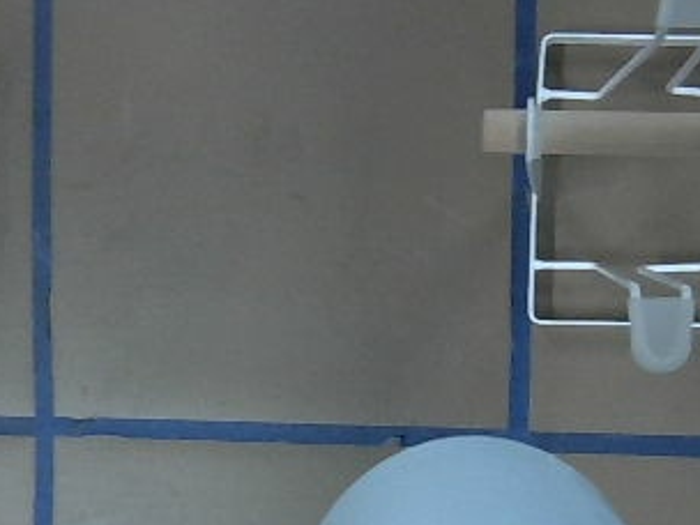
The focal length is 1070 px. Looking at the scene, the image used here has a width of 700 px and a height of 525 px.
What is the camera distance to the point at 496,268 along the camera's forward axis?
504 millimetres

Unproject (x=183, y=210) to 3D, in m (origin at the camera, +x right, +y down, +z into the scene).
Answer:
(-0.081, -0.025, 0.536)

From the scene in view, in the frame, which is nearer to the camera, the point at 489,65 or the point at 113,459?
the point at 489,65

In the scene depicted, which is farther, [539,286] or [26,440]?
[26,440]

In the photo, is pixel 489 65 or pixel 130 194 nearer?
pixel 489 65

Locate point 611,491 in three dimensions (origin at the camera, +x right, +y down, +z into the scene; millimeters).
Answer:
(123, 108, 490)

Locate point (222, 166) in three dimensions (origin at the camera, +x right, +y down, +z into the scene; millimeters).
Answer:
(-61, -46, 532)

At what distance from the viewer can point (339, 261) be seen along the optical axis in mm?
520

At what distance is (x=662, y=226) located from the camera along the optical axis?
1.603 feet

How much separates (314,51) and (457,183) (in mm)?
93

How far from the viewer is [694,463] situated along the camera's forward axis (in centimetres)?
48.2

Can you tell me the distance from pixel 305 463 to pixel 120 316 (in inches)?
4.62

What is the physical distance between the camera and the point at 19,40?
555 millimetres

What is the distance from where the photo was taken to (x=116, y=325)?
541mm

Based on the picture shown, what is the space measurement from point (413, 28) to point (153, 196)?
0.150 metres

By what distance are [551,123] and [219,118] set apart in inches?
9.48

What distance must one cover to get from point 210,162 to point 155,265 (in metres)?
0.058

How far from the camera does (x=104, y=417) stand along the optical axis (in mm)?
542

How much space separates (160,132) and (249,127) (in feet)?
0.148

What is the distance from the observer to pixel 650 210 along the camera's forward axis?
490 millimetres

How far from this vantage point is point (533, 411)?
498 millimetres
